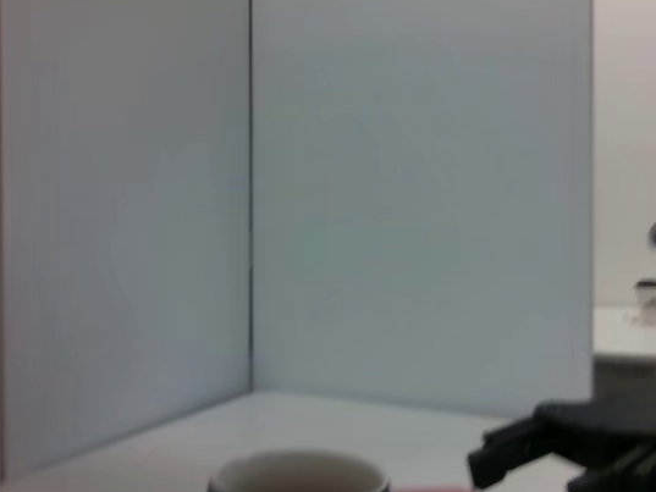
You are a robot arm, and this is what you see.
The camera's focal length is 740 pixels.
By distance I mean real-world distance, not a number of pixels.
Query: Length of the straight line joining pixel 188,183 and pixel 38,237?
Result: 22.5 cm
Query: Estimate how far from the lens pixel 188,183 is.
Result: 81.3 cm
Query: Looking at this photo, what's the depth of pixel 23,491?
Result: 57.2 cm
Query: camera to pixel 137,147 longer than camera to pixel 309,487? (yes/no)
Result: yes
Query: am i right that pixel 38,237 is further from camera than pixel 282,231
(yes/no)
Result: no
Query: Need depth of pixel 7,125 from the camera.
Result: 58.4 cm
